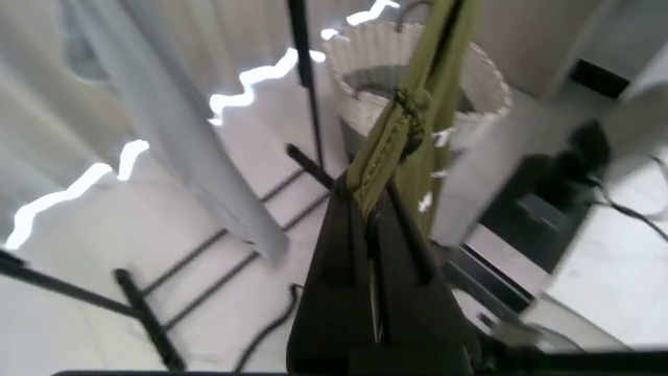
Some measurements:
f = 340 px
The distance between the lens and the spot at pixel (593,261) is one hundred five centimetres.
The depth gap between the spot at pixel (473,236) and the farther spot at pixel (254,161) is seventy-four centimetres.
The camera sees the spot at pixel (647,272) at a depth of one hundred three centimetres.
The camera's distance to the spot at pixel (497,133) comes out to one hundred thirty-two centimetres.
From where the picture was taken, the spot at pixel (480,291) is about fifty-four centimetres away.
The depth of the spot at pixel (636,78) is one hundred thirty-two centimetres.
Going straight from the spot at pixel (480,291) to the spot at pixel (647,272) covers eighty-eight centimetres.
